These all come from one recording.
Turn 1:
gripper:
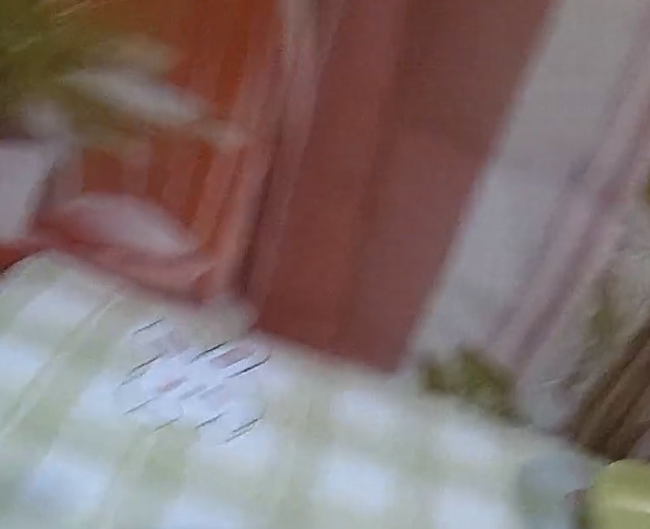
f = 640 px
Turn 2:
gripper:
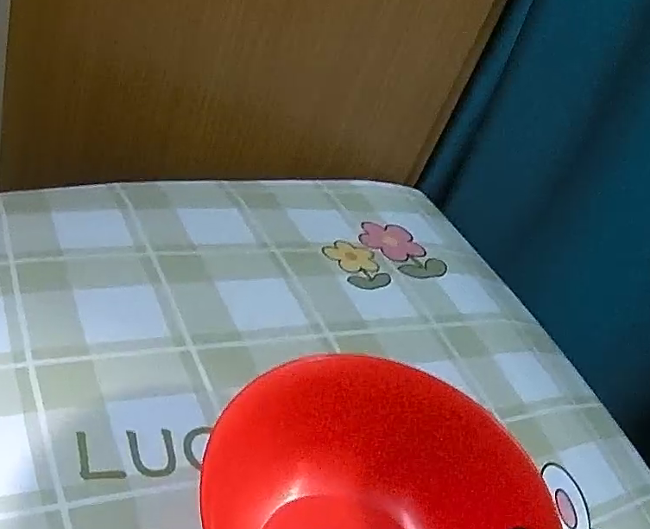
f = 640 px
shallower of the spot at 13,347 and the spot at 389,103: spot at 13,347
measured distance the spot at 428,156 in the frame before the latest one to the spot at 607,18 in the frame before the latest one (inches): 5.1
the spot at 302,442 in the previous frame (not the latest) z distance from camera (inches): 13.0
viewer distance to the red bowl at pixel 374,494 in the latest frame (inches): 7.8
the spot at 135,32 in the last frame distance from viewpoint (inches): 12.0
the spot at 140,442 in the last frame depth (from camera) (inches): 8.1
